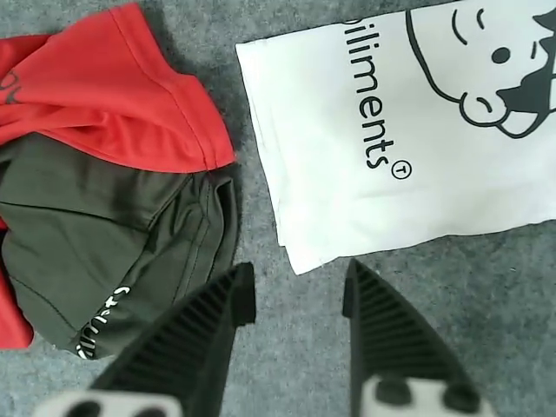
Measured from the camera, the point at x=112, y=194 is 23.5 cm away.
From where the picture was taken, the point at x=460, y=127 is about 24.4 cm away.
Straight-line distance, the red shirt at pixel x=113, y=96 to the point at x=460, y=127: 20.3 cm.
The dark shirt at pixel x=104, y=235 has a depth from the camera of 23.6 cm.
The camera is separated from the red shirt at pixel x=113, y=96 by 20.7 cm.
Relative to the camera, the point at x=231, y=186 is deeper than the point at x=230, y=275 by 12.0 cm.
